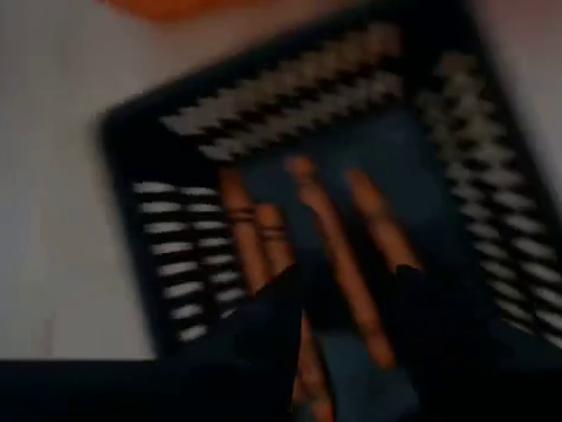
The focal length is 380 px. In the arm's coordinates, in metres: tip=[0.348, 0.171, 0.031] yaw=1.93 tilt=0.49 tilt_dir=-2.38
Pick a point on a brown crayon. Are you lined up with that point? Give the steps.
Brown crayon: at (351, 283)
Going straight down, the gripper lands at: (363, 270)
Gap right in the picture ≈ -0.005 m
Gap up in the picture ≈ -0.005 m
Picture right, in the arm's axes = (cos(yaw), sin(yaw)) = (cos(1.93), sin(1.93)) = (-0.352, 0.936)
Picture up, in the arm's axes = (-sin(yaw), cos(yaw)) = (-0.936, -0.352)
Move = gap right × picture right + gap up × picture up = -0.005 × (-0.352, 0.936) + (-0.005) × (-0.936, -0.352) = (0.006, -0.003) m
Target = tip + move = (0.348, 0.171) + (0.006, -0.003) = (0.354, 0.168) m
Distance to move = √(0.006² + (-0.003)²) = 0.007 m
Lined up (within 0.02 m)? 0.007 < 0.02, so yes
